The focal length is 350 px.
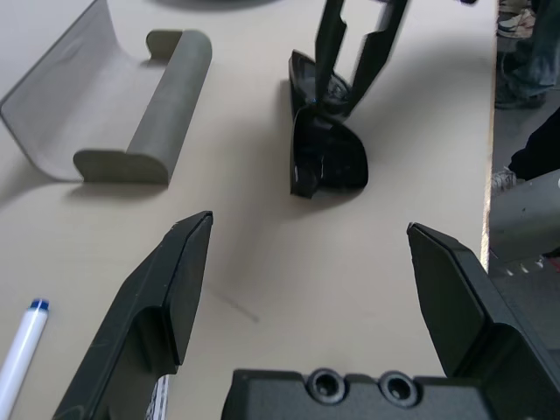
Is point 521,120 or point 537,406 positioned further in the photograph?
point 521,120

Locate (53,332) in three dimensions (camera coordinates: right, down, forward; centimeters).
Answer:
(-11.3, 6.1, 17.3)

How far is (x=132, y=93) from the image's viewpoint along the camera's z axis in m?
0.296

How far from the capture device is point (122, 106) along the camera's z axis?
11.21 inches

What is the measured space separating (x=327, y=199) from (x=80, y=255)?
15.2cm

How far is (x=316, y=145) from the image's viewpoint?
23.0cm

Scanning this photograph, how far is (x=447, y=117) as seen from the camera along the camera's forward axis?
0.274m

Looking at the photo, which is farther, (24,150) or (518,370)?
(24,150)

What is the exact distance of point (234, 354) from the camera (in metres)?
0.166

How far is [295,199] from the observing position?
0.224 metres

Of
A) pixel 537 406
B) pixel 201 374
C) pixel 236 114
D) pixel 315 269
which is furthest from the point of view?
pixel 236 114

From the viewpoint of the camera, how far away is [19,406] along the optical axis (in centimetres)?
15.4

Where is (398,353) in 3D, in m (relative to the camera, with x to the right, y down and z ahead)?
(0.058, 0.068, 0.166)

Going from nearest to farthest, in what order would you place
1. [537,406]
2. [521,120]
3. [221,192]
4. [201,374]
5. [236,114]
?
[537,406] → [201,374] → [221,192] → [236,114] → [521,120]

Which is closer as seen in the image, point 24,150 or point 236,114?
point 24,150

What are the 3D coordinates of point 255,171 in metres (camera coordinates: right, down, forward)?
(-0.016, -0.029, 0.240)

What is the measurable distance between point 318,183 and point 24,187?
0.639 ft

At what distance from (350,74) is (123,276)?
0.828 ft

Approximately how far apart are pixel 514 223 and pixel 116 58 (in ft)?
1.655

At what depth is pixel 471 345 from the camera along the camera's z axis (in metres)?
0.082

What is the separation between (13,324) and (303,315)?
14.8 cm

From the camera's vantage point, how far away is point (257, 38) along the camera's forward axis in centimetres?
35.7

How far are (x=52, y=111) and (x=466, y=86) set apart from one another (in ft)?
1.083
